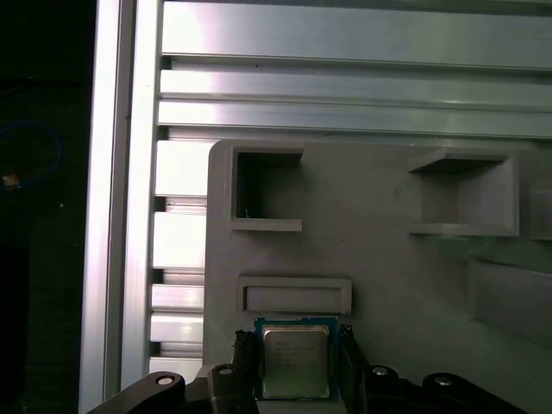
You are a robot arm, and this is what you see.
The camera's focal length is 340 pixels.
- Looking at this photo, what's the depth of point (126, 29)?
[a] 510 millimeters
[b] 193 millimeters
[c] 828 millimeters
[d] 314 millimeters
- b
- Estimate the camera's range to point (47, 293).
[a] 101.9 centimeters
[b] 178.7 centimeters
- a
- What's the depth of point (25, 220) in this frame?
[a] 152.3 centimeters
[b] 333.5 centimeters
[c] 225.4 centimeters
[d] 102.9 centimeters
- d
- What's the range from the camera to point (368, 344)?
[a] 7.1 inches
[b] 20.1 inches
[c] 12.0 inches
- a
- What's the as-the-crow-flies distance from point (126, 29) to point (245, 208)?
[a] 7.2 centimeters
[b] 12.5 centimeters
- b
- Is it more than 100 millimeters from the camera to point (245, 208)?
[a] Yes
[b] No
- a
